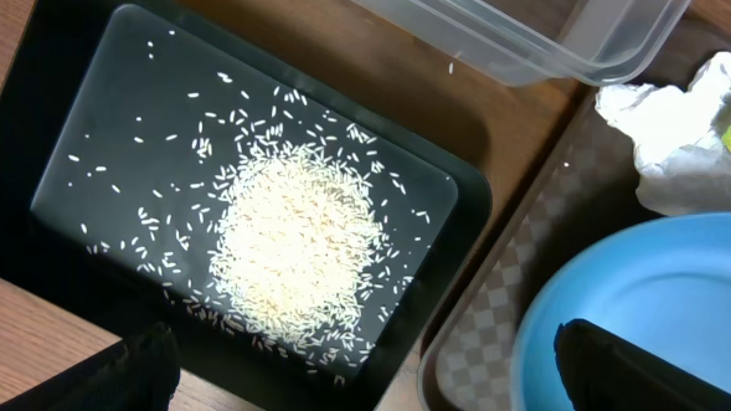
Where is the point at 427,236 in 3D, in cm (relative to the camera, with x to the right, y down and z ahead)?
(4.1, 2.0, 26.6)

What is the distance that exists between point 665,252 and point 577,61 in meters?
0.156

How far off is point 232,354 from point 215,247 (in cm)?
7.2

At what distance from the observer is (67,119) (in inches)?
10.14

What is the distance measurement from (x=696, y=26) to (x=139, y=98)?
34.5 centimetres

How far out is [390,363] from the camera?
26.2cm

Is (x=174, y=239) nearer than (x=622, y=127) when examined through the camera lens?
No

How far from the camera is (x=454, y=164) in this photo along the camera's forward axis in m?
0.242

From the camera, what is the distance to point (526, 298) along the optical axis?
27.0 cm

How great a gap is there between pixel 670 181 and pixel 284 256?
0.248 metres

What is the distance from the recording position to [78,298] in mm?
249

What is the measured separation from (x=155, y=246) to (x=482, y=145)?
0.740 ft

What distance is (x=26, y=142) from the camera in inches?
9.56

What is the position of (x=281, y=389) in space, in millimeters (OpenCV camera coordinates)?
(-55, 120, 264)

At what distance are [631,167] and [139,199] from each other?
0.320 m

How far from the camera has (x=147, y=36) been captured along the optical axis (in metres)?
0.249

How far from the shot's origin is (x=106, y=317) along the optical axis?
0.246 m

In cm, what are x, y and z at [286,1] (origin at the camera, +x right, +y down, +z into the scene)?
(-5.0, -12.7, 24.8)

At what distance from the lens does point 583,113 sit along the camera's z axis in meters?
0.251
